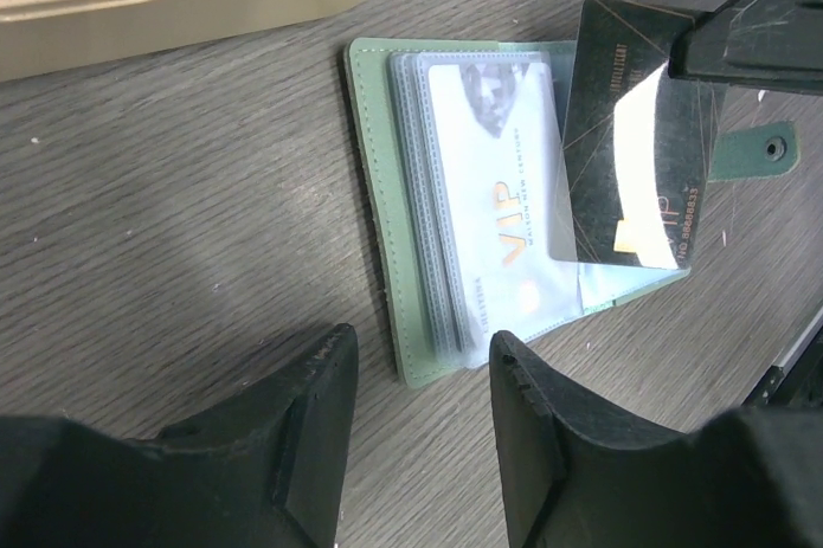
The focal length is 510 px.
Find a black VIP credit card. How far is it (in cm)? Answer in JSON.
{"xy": [641, 115], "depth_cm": 17.2}
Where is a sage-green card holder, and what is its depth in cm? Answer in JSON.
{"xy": [368, 52], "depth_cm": 14.6}
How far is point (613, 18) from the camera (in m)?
0.165
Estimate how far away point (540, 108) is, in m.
0.171
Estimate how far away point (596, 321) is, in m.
0.212
